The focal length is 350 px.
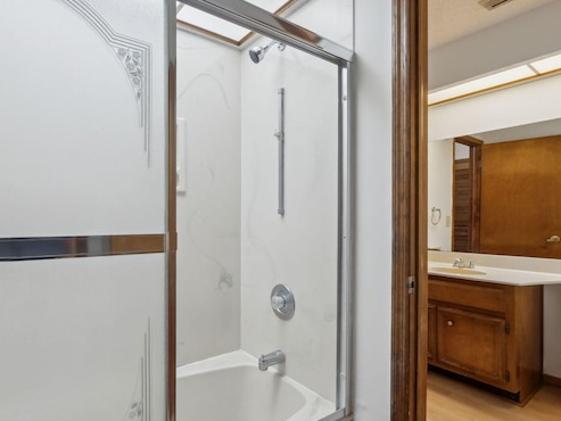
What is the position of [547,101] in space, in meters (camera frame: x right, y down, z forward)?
(1.83, -0.75, 2.60)

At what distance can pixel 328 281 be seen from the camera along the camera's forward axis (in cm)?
151

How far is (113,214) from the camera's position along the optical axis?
87 centimetres

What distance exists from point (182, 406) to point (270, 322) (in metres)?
0.60

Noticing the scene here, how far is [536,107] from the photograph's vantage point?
2.64 meters

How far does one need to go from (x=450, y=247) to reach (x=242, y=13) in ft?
8.54

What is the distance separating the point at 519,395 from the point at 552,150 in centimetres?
163

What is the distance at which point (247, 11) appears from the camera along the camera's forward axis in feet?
3.79

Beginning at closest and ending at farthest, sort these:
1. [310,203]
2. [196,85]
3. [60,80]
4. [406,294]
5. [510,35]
[60,80]
[406,294]
[310,203]
[196,85]
[510,35]

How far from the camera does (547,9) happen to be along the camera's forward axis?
7.31ft

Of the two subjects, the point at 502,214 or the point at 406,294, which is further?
the point at 502,214

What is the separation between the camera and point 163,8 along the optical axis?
3.17 feet

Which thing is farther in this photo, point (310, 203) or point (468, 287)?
point (468, 287)

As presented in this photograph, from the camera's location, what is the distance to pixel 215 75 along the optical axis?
196 centimetres

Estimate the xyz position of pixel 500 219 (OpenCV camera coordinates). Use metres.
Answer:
(1.63, 0.07, 2.75)

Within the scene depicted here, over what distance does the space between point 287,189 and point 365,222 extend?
46 centimetres

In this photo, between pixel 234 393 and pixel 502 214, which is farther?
pixel 502 214

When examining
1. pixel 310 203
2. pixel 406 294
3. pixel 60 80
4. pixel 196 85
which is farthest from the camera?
pixel 196 85

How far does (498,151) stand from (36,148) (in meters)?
3.00

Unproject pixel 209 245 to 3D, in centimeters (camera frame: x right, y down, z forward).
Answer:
(-41, 20, 196)

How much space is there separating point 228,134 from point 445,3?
1530 mm

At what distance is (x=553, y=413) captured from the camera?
84.7 inches

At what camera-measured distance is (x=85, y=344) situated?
0.82 meters
